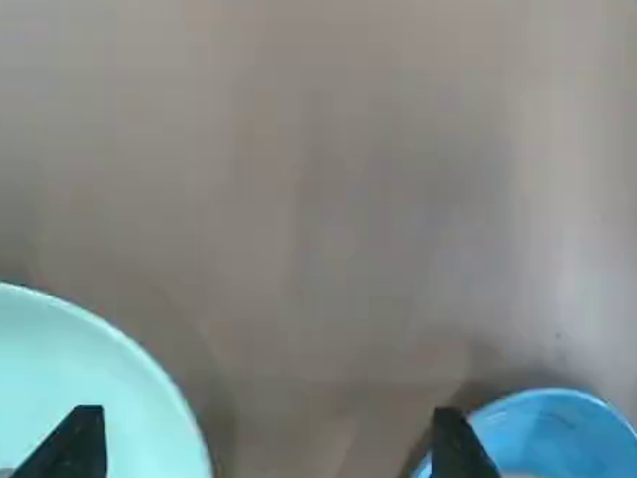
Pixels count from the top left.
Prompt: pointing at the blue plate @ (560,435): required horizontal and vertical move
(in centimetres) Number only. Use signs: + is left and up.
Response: (-15.4, -8.5)

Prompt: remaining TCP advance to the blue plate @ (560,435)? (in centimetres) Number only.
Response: 15.5

